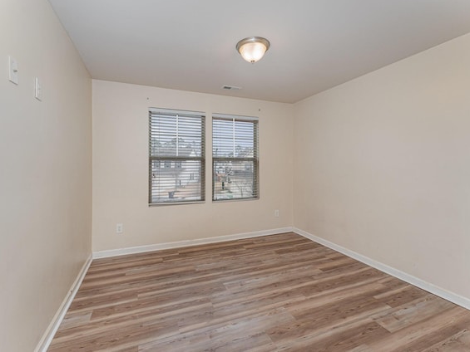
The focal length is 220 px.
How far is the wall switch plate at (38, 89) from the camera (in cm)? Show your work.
Edges: (37, 77), (38, 100)
Physical span ≈ 15.0 cm
Span in the image = √((38 - 37)² + (100 - 77)²) = 23 px
Depth = focal length · physical span / span in the image = 220 · 15.0 / 23 = 143.5 cm
